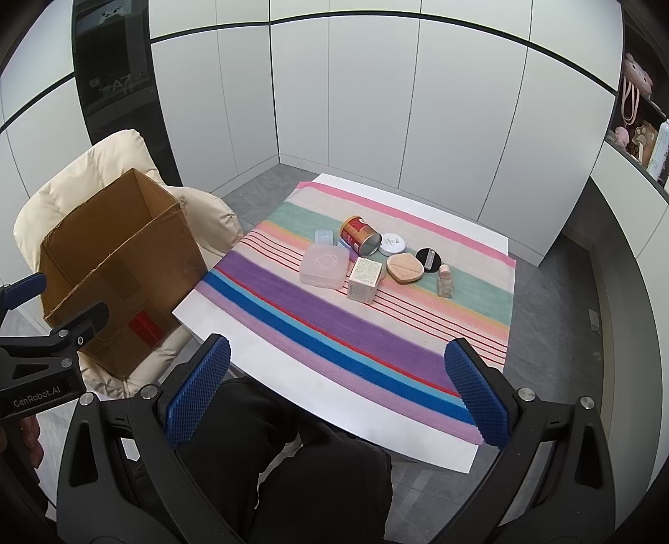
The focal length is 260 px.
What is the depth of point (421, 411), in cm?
30.1
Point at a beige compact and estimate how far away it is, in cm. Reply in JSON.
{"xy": [404, 268], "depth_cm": 45.6}
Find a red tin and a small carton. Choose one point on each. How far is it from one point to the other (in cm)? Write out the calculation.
Red tin: pixel (361, 242), depth ≈ 46.2 cm
Small carton: pixel (365, 279), depth ≈ 39.4 cm
Gap across the image ≈ 6.4 cm
Depth gap = 46.2 - 39.4 = 6.8 cm
Distance = sqrt(gap across the image^2 + depth gap^2) = sqrt(6.4^2 + 6.8^2) = 9.3 cm
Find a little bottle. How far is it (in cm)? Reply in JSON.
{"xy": [444, 281], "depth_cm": 43.8}
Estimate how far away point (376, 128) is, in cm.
118.7
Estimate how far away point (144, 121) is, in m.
0.791
